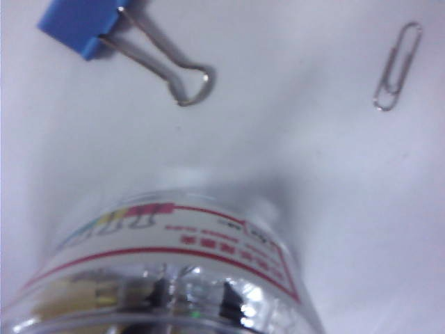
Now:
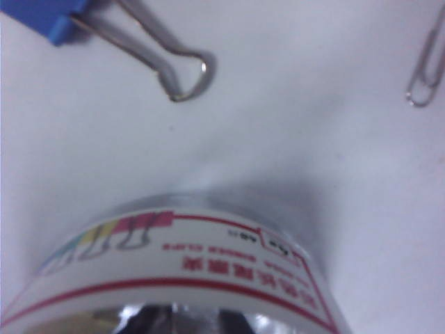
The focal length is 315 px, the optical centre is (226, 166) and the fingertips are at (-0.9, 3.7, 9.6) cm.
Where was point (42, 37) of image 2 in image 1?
[77, 54]
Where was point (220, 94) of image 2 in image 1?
[219, 100]
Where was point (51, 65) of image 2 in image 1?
[81, 76]
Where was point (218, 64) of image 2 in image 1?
[218, 76]
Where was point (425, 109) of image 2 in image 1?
[389, 112]
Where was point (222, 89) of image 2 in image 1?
[220, 96]
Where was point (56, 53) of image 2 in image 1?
[86, 66]
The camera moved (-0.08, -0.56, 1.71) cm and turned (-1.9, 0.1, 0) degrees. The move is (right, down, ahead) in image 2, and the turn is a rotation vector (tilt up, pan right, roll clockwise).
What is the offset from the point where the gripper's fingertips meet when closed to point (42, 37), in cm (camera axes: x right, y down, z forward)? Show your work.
Same point in image 1: (77, 54)
Lens distortion: small
Without the rotation = (77, 54) rotated by (1.9, -0.1, 0) degrees = (74, 42)
Shift in x = 74 - 42 = 32 px
Pixels from centre = 74 - 226 = -152 px
Depth = (focal length * move right - pixels from centre * move ahead) / shift = (315 * (-0.08) - (-152) * 1.71) / 32 = (-25.2 - (-259.92)) / 32 = 234.72 / 32 = 7.3 cm
Right of the camera = (x - centre x) * depth / focal length = (42 - 226) * 7.3 / 315 = -4.3 cm
Down from the camera = (y - centre y) * depth / focal length = (37 - 166) * 7.3 / 315 = -3.0 cm
From the fingertips = (right, down, depth) - fingertips = (-4.3, -3.0, 7.3) - (-0.9, 3.7, 9.6) = (-3.4, -6.7, -2.3) cm
Is that point where the fingertips would close? no
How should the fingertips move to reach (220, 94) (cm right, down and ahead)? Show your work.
Same point in image 1: (219, 100)
Lens distortion: small
Without the rotation = (219, 100) rotated by (1.9, -0.1, 0) degrees = (218, 89)
Shift in y = 89 - 94 = -5 px, too small to triangulate
Depth ≈ 8.5 cm
Right of the camera = (x - centre x) * depth / focal length = (220 - 226) * 8.5 / 315 = -0.2 cm
Down from the camera = (y - centre y) * depth / focal length = (94 - 166) * 8.5 / 315 = -1.9 cm
From the fingertips = (right, down, depth) - fingertips = (-0.2, -1.9, 8.5) - (-0.9, 3.7, 9.6) = (0.7, -5.6, -1.1) cm
Is that point where the fingertips would close? no
